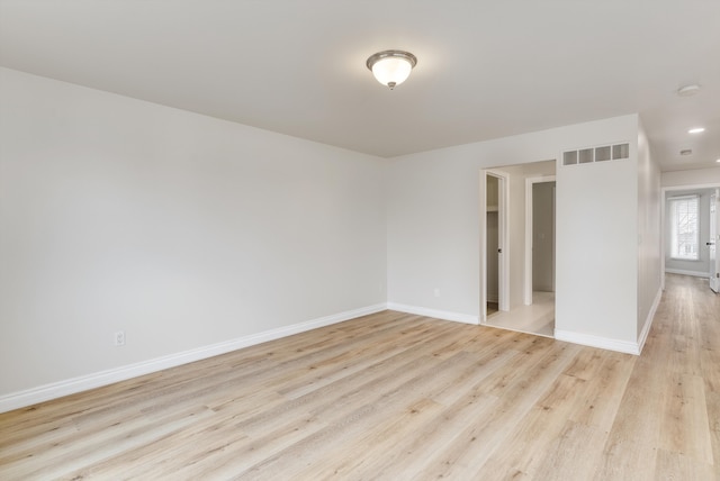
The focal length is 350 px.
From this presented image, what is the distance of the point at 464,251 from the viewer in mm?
4941

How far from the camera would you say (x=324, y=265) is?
4863mm

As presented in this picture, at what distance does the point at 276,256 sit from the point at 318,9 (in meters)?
2.89

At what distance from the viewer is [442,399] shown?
8.87 ft

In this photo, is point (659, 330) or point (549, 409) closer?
point (549, 409)

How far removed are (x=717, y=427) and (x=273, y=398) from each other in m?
3.03

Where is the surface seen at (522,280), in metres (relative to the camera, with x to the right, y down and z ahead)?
(2.82, 0.69, 6.07)

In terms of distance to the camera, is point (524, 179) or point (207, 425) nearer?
point (207, 425)

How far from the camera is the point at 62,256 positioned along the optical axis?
280 cm

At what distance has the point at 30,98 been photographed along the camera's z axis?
8.76 feet

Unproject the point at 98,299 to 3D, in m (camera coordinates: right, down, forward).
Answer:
(-2.21, 0.50, 2.96)

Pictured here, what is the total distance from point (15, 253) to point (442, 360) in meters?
3.69

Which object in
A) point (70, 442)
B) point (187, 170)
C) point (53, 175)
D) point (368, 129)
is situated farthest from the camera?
point (368, 129)

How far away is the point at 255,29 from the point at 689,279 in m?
11.3

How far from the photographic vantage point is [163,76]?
2.73 meters

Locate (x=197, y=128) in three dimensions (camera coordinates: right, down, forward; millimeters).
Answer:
(-1647, -1134, 3555)

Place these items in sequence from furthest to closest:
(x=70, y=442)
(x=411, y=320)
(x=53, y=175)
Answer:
(x=411, y=320) > (x=53, y=175) > (x=70, y=442)

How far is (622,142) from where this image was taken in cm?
365

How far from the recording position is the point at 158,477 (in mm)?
1867

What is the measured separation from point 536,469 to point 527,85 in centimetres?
274

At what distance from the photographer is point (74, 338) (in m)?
2.85

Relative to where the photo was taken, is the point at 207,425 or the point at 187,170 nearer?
the point at 207,425

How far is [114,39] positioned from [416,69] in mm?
2000
